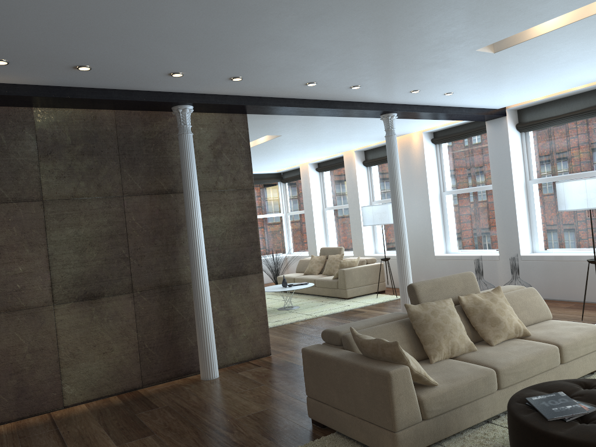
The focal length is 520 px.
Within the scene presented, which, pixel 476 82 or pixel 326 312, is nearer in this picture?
pixel 476 82

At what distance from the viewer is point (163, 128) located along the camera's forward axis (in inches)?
221

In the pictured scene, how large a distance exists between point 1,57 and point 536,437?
4.34 meters

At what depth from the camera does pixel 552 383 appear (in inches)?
130

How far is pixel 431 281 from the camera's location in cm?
442

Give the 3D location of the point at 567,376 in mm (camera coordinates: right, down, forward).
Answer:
(2161, 1224, 4135)

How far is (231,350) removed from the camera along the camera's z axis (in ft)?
19.4

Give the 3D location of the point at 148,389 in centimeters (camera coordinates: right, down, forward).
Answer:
(-153, 170, 530)

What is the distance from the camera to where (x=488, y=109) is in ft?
26.0

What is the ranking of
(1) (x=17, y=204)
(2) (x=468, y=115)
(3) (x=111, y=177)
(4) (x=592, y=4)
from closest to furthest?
(4) (x=592, y=4)
(1) (x=17, y=204)
(3) (x=111, y=177)
(2) (x=468, y=115)

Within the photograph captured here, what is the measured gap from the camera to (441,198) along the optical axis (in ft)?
32.3

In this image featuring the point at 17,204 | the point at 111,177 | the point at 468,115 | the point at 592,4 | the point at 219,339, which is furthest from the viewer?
the point at 468,115

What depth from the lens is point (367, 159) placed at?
452 inches

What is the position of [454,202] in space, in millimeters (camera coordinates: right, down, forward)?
(2914, -395, 9590)

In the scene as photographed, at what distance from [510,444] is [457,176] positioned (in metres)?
7.10

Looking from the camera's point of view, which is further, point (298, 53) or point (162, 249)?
point (162, 249)

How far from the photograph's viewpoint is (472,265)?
896 centimetres

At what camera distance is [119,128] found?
5.36m

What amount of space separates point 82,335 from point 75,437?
3.71ft

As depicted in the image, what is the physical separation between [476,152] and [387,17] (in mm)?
5856

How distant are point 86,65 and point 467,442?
13.1ft

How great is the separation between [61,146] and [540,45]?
4719 mm

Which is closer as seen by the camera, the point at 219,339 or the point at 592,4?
the point at 592,4
